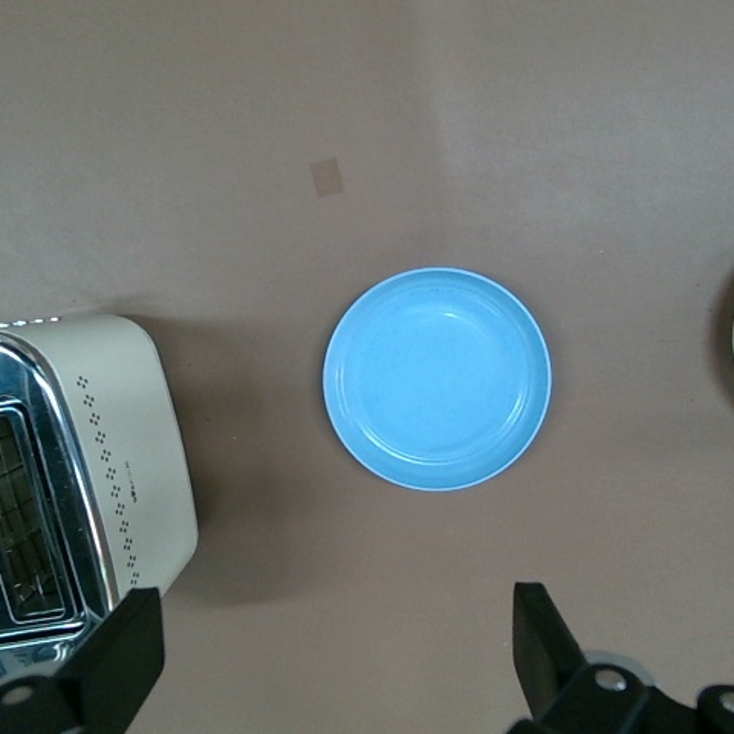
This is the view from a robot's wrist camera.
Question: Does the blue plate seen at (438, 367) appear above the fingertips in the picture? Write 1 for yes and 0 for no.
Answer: 1

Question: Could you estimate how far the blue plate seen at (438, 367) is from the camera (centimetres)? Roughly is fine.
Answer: about 53 cm

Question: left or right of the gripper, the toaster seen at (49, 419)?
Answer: left

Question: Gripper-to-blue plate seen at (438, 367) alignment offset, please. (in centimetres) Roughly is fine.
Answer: 6 cm to the right and 3 cm up

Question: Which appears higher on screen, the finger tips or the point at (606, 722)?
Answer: the finger tips

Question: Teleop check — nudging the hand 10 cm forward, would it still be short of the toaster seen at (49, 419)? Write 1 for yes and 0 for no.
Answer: 1

